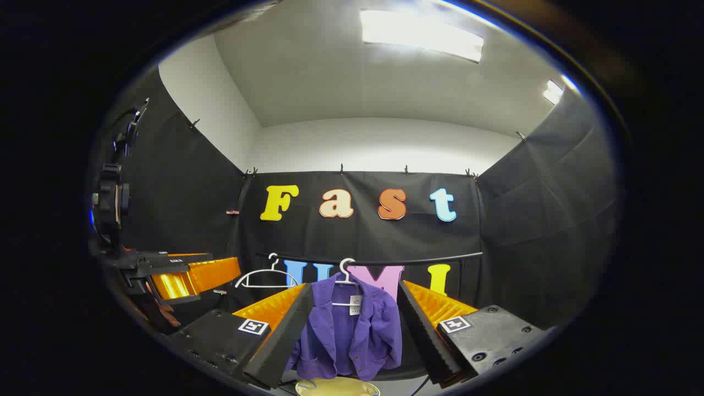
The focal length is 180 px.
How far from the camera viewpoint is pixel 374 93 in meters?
1.680

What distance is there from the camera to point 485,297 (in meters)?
0.745

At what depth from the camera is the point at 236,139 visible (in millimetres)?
1686

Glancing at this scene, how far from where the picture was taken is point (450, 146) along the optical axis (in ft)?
5.731

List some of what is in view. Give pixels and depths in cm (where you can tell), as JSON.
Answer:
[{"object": "jacket", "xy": [352, 330], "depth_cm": 42.4}, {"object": "empty hanger", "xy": [267, 278]}]

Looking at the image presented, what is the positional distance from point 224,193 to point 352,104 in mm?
1844

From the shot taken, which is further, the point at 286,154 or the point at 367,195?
the point at 286,154

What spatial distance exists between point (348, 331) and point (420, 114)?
2.497 m

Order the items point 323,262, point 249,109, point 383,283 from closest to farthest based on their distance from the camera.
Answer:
point 323,262
point 383,283
point 249,109

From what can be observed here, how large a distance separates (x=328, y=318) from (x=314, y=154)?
5.780ft

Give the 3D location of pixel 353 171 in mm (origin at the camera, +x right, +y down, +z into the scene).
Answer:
(1, -254, 1265)

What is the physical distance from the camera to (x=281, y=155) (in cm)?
187.2

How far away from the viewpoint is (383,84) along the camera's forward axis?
1.527 m

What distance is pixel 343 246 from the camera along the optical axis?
3.292ft

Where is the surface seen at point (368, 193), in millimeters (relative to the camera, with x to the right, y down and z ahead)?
(104, -65, 1168)

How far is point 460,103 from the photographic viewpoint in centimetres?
156.9

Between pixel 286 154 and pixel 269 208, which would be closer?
pixel 269 208

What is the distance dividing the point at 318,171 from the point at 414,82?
159.5 cm
